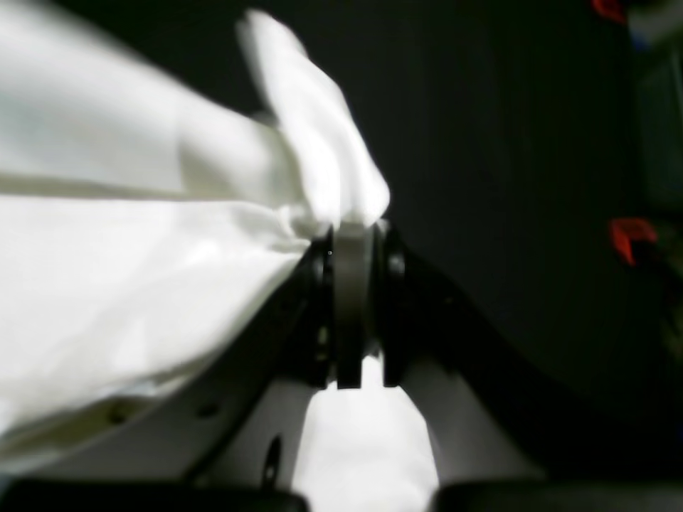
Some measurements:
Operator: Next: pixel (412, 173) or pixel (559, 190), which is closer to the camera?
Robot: Pixel (412, 173).
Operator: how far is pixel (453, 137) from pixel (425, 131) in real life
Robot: Approximately 0.027 m.
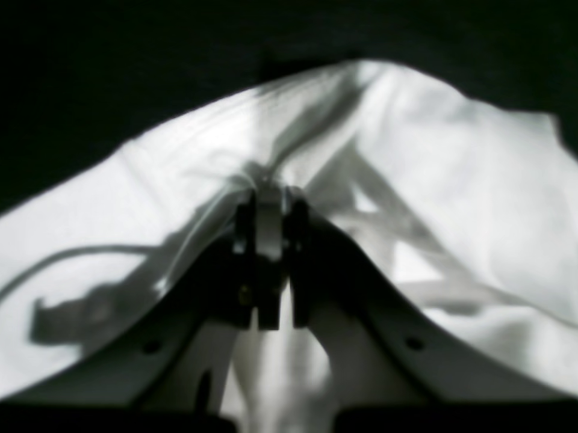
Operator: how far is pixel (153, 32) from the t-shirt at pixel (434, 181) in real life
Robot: Approximately 0.111 m.
